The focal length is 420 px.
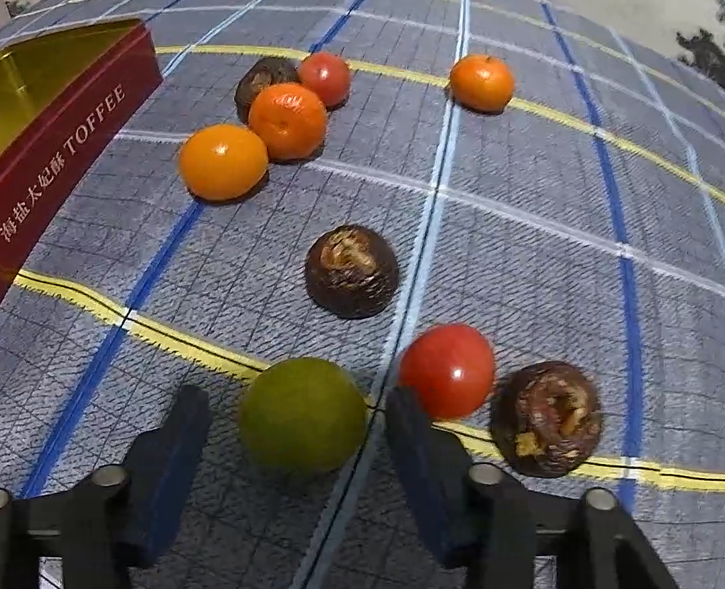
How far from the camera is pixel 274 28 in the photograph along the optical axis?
0.288 metres

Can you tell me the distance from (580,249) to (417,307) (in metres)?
0.093

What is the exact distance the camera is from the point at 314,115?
0.178m

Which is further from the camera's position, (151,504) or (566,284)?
(566,284)

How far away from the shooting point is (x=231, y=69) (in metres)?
0.248

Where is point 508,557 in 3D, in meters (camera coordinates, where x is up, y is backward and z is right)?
(-0.040, -0.051, 0.024)

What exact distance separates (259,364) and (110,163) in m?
0.153

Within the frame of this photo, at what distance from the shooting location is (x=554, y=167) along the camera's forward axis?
0.696 feet

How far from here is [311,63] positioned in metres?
0.205

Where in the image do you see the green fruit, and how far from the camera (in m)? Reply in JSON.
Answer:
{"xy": [303, 413], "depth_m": 0.100}

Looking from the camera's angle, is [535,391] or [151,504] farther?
[535,391]

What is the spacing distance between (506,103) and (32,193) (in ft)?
0.884

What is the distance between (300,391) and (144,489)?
0.047 metres

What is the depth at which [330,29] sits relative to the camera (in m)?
0.289

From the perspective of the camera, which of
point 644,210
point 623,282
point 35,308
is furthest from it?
point 644,210

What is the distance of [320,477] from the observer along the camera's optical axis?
4.85 inches

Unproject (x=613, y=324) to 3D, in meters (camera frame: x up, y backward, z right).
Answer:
(-0.013, -0.161, 0.114)

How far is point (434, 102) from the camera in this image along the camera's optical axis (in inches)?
9.24
